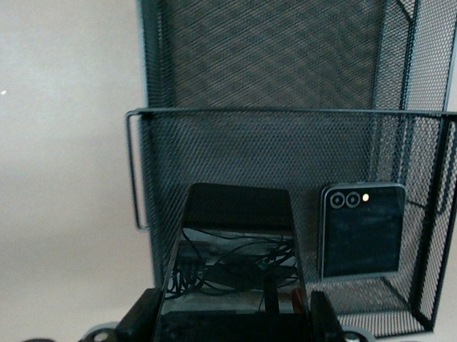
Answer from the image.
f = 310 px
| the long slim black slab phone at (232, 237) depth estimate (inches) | 7 |
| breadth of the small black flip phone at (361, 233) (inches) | 3 |
